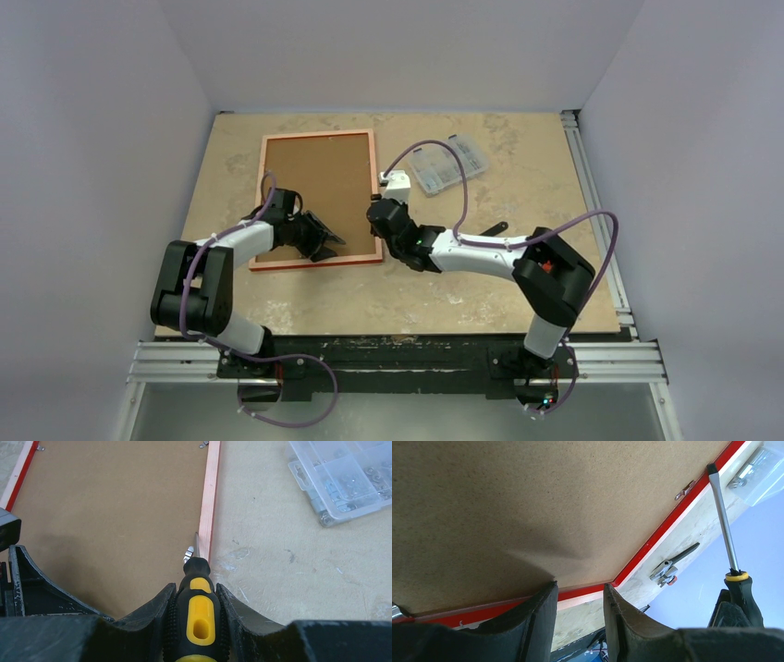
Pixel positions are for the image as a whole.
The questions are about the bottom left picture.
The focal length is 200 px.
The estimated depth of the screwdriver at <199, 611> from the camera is 9cm.
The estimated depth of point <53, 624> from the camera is 3cm.
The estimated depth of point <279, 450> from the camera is 29cm.
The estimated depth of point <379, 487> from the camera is 24cm.
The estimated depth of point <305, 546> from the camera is 24cm.
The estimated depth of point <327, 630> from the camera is 3cm.
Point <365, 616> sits 21cm from the camera.
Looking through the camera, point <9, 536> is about 22cm away.
